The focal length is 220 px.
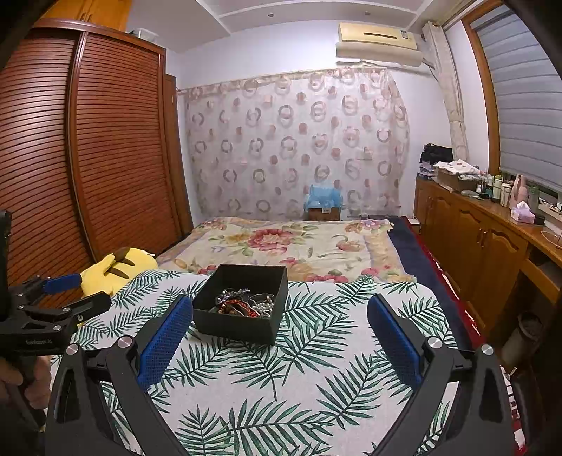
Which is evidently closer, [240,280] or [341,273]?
[240,280]

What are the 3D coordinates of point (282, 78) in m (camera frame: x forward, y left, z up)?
(1.728, -0.022, 1.571)

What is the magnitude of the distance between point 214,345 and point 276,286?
152mm

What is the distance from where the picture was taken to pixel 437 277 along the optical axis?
0.759m

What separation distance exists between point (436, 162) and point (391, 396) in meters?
2.071

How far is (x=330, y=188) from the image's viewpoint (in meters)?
2.095

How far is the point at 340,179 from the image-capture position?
6.717 feet

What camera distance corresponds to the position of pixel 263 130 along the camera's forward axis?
197.2cm

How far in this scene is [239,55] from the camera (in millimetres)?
1680

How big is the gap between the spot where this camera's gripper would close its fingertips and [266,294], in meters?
0.255

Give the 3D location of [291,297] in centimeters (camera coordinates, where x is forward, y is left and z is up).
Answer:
(37.8, -2.1, -10.9)

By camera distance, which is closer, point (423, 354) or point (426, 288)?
point (423, 354)

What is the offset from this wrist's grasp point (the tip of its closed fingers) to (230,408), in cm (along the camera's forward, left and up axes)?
(6.0, 6.0, -16.6)

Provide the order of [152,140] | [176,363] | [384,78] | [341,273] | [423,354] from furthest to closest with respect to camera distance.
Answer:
1. [384,78]
2. [152,140]
3. [341,273]
4. [176,363]
5. [423,354]

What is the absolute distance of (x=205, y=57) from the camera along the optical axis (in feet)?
5.629

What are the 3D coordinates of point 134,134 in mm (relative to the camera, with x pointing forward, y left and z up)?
(925, 827, 580)

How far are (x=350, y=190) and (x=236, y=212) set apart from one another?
1241 mm

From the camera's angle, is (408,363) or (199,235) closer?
(408,363)

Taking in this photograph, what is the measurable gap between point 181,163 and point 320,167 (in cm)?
149.9

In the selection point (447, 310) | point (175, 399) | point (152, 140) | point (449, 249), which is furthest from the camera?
point (449, 249)

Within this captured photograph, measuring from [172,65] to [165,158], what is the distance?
1.635 metres

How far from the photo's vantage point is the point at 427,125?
5.267ft

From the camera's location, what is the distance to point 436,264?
0.863 meters

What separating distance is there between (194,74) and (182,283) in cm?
251.1

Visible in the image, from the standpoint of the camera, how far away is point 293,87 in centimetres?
175.1

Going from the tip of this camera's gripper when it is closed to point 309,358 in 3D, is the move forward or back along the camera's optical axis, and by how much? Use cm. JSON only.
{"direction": "forward", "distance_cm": 12.6}

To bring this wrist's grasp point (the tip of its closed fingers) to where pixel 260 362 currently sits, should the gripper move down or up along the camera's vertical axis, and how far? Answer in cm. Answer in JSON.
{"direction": "down", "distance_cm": 13.3}
